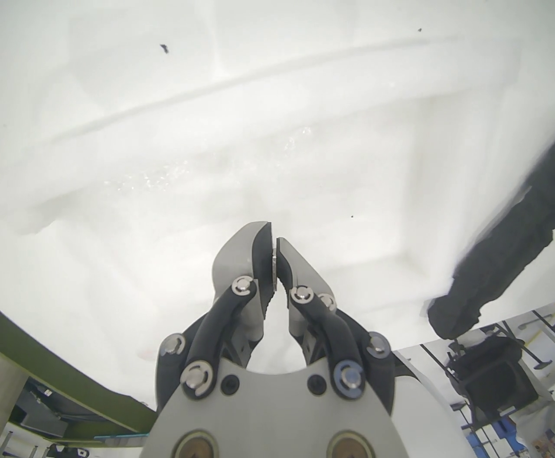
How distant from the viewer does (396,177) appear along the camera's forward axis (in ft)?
0.44

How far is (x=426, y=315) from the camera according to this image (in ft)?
0.85

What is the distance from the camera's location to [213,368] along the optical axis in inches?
2.45

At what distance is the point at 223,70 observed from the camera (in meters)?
0.10

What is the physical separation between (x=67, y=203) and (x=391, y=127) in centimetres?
20.6

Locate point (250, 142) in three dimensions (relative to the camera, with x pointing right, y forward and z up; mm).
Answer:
(-13, 115, 54)

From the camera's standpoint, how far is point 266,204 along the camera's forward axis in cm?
13.5

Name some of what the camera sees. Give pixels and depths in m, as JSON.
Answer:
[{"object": "key", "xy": [274, 265], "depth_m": 0.124}]

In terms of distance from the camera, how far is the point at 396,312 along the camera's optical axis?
245 mm

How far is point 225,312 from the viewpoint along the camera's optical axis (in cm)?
8.1

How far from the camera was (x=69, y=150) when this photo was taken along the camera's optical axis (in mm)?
112

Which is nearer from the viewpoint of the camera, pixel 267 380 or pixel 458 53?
pixel 267 380

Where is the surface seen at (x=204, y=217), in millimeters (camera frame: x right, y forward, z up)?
(-46, 135, 14)

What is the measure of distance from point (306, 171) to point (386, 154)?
0.05 meters

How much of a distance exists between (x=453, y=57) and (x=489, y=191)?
117 millimetres

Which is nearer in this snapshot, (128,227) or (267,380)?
(267,380)

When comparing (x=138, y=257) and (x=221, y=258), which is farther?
(x=138, y=257)

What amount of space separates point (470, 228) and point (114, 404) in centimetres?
64.9
